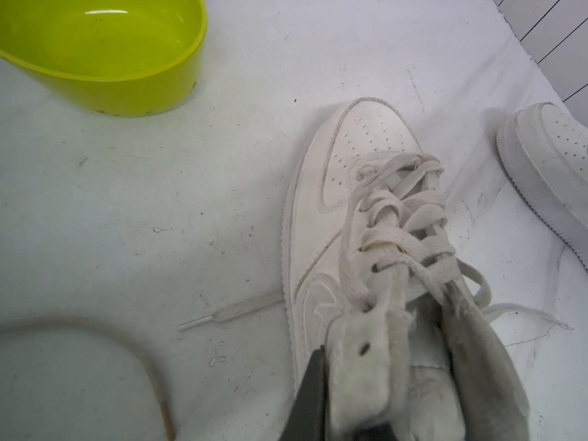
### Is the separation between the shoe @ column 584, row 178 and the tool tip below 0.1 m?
nope

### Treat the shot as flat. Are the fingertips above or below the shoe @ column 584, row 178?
below

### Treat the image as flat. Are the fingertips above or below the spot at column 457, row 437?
above

